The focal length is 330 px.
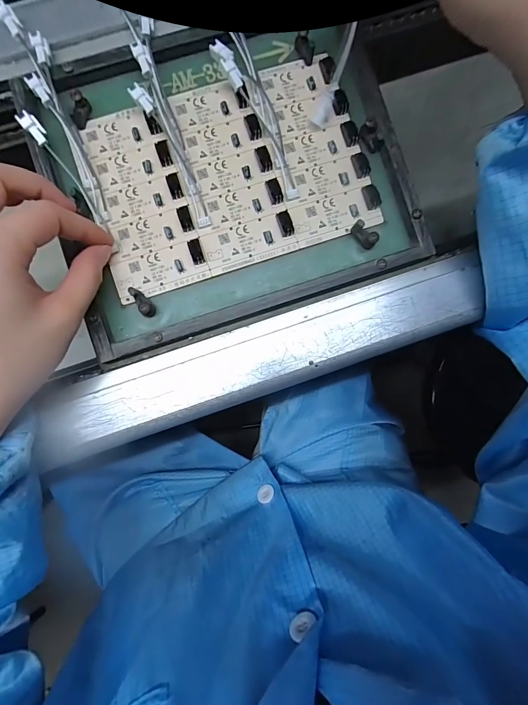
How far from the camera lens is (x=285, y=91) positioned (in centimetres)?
23.9

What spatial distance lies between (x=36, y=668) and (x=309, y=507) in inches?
9.48

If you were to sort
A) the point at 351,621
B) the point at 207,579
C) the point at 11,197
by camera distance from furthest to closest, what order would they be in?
the point at 207,579 > the point at 351,621 > the point at 11,197

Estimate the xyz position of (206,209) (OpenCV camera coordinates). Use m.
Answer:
(-0.040, -0.100, 0.233)

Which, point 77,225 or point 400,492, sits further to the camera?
point 400,492

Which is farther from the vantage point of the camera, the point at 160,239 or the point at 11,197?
the point at 160,239

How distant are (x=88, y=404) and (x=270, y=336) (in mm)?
128

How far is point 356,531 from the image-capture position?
29.0 centimetres

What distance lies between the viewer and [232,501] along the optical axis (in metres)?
0.37

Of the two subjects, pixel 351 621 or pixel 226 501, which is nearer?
pixel 351 621

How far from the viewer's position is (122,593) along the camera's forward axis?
31.3 centimetres

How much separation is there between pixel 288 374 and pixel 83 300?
0.13 metres

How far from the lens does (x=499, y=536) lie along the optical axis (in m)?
0.25

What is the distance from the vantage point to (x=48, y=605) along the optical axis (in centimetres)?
92.9

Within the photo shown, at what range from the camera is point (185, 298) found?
0.23 m

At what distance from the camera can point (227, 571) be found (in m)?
0.28

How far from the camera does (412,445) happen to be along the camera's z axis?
2.516 feet

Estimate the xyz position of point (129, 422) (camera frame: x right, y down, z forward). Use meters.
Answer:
(-0.088, 0.046, 0.219)

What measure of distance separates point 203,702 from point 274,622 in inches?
2.37

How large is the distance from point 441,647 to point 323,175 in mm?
309

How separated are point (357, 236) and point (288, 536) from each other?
256mm

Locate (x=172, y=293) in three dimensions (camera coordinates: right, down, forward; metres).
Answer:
(-0.064, -0.042, 0.233)

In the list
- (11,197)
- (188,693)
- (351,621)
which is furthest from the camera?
(351,621)
